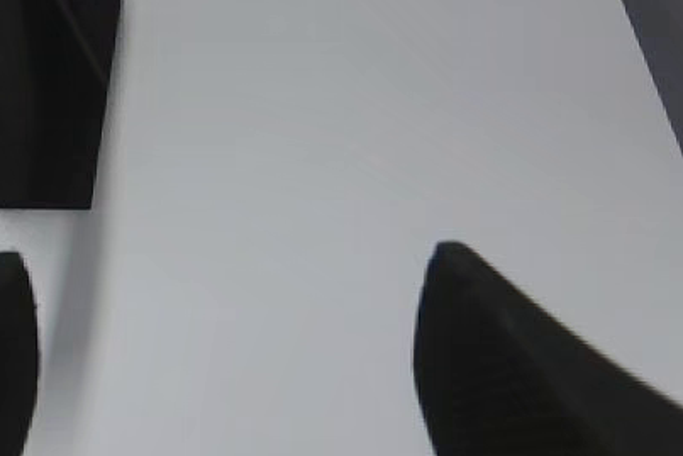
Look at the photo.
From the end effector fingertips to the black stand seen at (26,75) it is 0.298 metres.
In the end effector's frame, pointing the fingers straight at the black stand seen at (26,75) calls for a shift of 0.092 metres to the left and 0.062 metres down.
